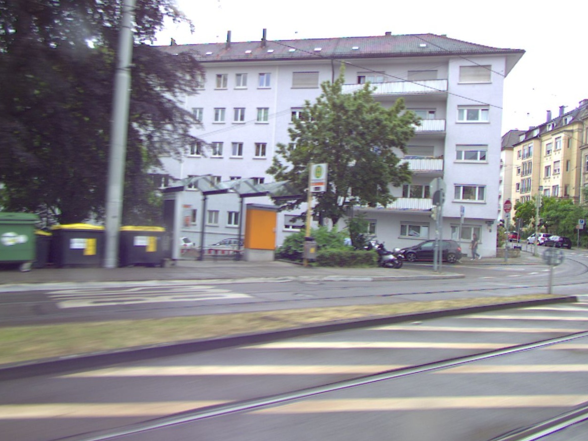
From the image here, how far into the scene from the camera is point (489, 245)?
38288mm

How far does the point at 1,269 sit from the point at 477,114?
34.7 m

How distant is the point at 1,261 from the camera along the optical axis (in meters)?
11.2

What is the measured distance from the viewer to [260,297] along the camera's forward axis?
10385mm

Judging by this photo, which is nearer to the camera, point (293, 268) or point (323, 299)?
point (323, 299)

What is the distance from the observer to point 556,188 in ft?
257

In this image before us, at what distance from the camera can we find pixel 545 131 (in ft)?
277

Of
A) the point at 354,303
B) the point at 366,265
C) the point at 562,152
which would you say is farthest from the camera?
the point at 562,152

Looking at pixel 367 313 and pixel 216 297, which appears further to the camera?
pixel 216 297

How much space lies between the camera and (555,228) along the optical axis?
7263 cm

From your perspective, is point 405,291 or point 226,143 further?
point 226,143

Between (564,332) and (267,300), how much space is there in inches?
194

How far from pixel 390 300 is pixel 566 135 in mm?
79568

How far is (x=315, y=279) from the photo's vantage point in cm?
1441

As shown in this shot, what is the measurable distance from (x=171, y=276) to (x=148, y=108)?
5395 millimetres

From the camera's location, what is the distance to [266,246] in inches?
716

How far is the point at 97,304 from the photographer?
344 inches

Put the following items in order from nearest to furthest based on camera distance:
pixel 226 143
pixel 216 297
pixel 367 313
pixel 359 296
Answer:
1. pixel 367 313
2. pixel 216 297
3. pixel 359 296
4. pixel 226 143

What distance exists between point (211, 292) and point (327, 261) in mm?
8246

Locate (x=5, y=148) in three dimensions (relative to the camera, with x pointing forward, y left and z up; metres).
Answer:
(12.26, 7.63, 1.83)

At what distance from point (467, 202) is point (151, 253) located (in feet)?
95.4

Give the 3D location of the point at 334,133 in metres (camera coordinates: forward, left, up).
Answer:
(25.45, -1.99, 4.24)

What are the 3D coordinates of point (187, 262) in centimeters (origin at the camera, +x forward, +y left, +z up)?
(1541, 340, -128)
